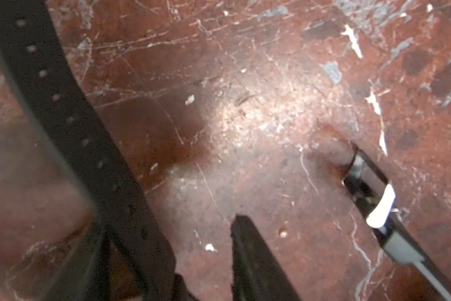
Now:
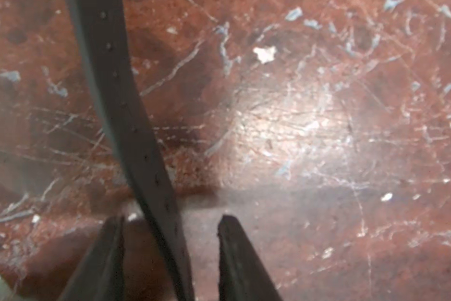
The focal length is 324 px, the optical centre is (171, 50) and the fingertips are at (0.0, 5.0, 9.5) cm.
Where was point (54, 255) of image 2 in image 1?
out of view
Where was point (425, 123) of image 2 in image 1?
[197, 17]
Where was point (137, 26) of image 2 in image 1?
out of view
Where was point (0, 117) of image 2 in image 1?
out of view
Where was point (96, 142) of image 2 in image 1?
out of view
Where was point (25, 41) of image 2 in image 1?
out of view
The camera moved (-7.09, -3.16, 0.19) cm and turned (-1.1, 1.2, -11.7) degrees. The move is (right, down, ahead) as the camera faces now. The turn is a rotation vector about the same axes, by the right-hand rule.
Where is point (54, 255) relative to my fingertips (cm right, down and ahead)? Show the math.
Match in image 1: out of view, so can't triangulate
Depth by eye ≈ 10.8 cm
Right of the camera ≈ -3.9 cm
Down from the camera ≈ 6.4 cm
From the fingertips = (right, down, depth) − fingertips = (-3.9, 6.4, 10.8) − (0.0, 5.0, 9.5) = (-3.9, 1.4, 1.3) cm
Would the fingertips close on that exact spot? maybe
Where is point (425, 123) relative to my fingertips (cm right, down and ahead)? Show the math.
Match in image 1: (197, 17)
Lens distortion: small
Without the rotation = (197, 17) rotated by (1.1, -1.2, 11.7) degrees = (197, 16)
Shift in x = 197 − 425 = -228 px
Pixels from centre = 197 − 171 = 26 px
Depth = (focal length × move right − pixels from centre × move ahead) ÷ shift = (324 × (-7.09) − 26 × 0.19) ÷ (-228) = (-2297.16 − 4.94) ÷ (-228) = -2302.1 ÷ (-228) = 10.1 cm
Right of the camera ≈ 7.9 cm
Down from the camera ≈ 2.1 cm
From the fingertips = (right, down, depth) − fingertips = (7.9, 2.1, 10.1) − (0.0, 5.0, 9.5) = (7.9, -2.9, 0.6) cm
Would the fingertips close on that exact spot? no
